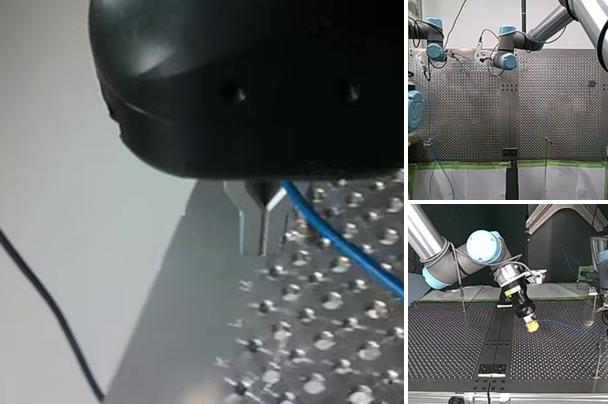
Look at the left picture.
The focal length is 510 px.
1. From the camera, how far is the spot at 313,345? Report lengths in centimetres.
I'd say 23.1 centimetres.
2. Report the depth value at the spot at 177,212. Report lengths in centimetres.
Roughly 30.4 centimetres from the viewpoint.
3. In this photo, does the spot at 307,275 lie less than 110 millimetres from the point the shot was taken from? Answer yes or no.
no
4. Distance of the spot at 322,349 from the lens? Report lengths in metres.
That's 0.229 metres.
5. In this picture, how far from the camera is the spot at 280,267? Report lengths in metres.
About 0.259 metres.
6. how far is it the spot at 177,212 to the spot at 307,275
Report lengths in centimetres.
About 9.0 centimetres apart.
